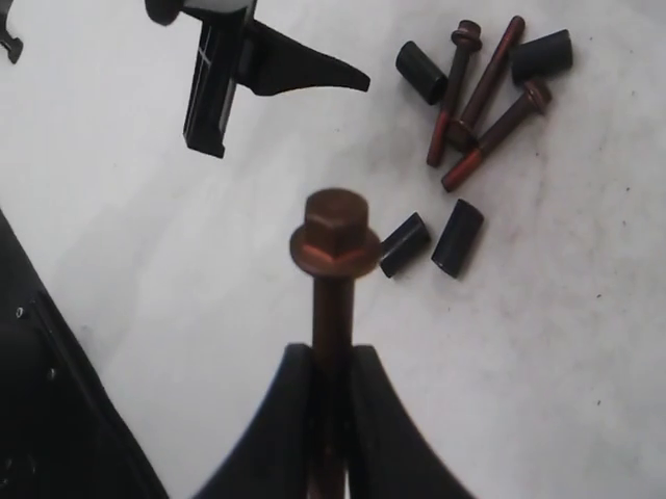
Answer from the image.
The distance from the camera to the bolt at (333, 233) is 89 millimetres.
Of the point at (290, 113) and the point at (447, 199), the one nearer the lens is the point at (447, 199).
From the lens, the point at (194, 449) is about 362 millimetres away.
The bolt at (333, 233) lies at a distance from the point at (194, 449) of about 330 millimetres.
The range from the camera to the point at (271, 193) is 356 millimetres.
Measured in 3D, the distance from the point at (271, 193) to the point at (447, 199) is 124 millimetres.
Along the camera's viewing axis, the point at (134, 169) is 426 millimetres out.
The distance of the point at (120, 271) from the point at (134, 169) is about 84 millimetres.
